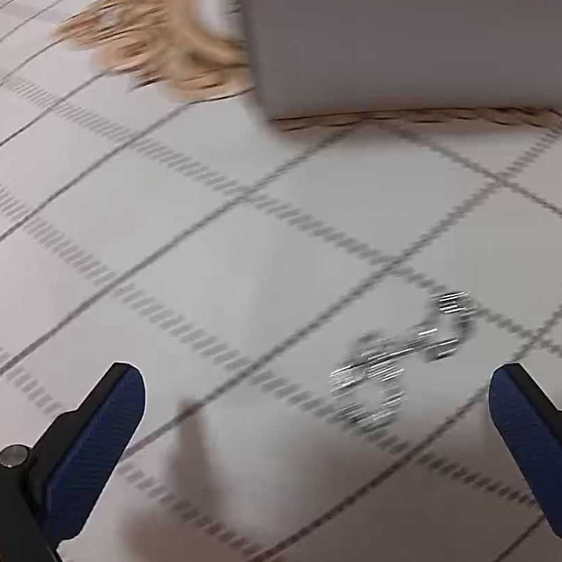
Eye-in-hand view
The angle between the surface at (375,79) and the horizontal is 89 deg.
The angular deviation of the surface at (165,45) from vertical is 90 deg.
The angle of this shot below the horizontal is 73 deg.
